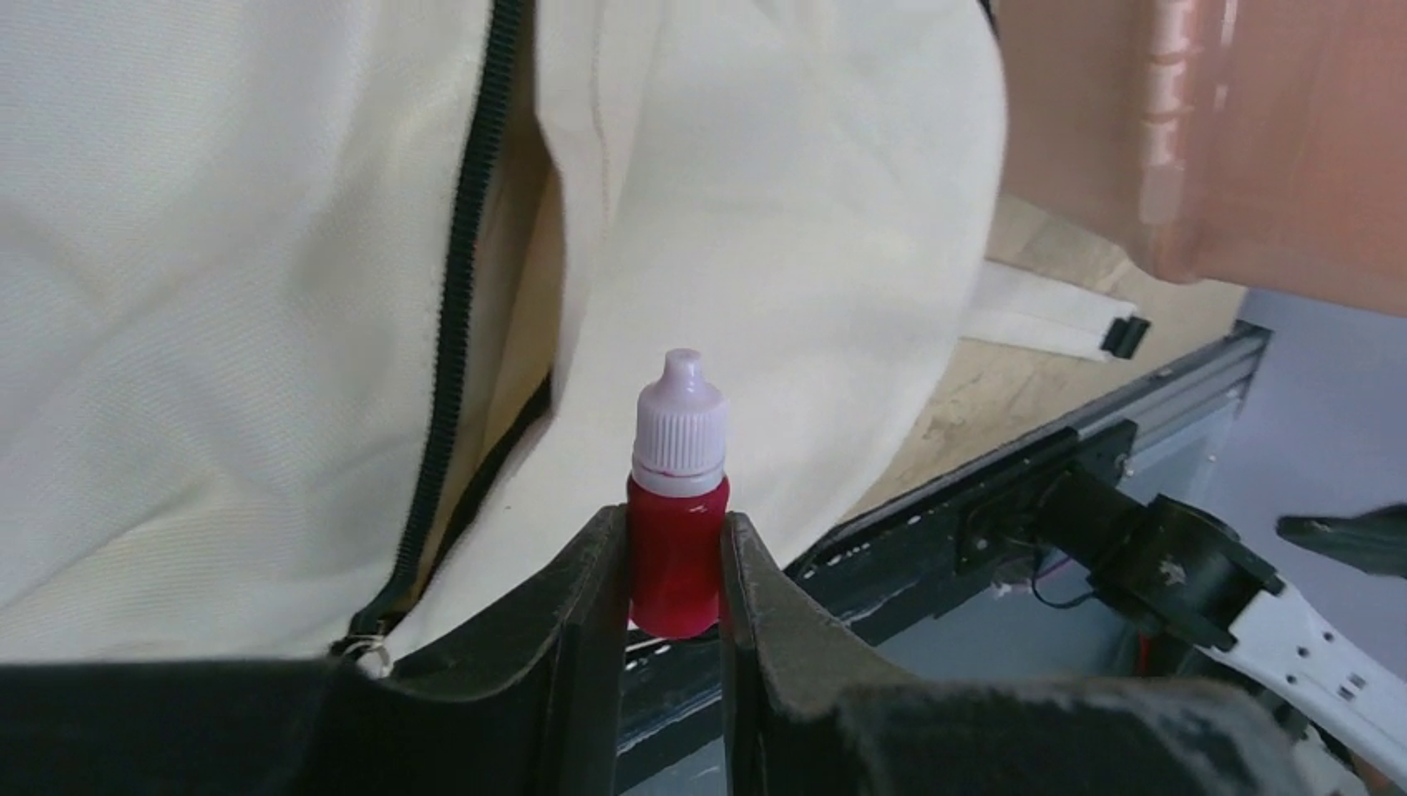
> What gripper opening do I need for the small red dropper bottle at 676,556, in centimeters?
1.8 cm
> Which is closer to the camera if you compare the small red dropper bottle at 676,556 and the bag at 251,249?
the bag
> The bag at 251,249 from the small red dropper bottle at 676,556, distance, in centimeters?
8.4 cm
